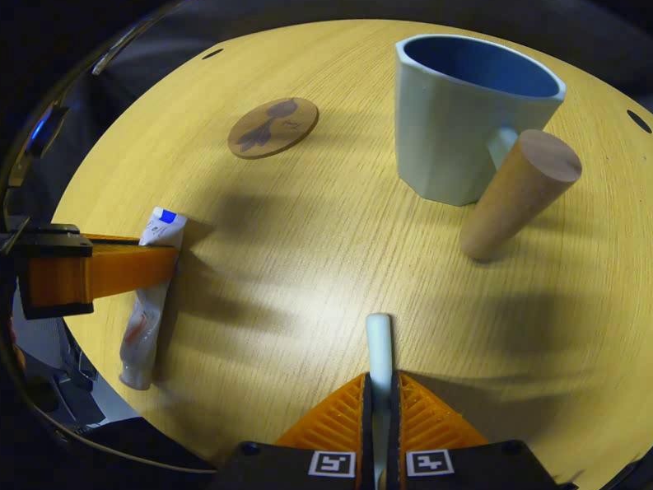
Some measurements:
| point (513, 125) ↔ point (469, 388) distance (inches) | 5.8 |
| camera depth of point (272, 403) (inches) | 5.2 |
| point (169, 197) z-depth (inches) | 8.2 |
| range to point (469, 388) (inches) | 4.2 |
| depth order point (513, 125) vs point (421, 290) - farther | point (421, 290) |
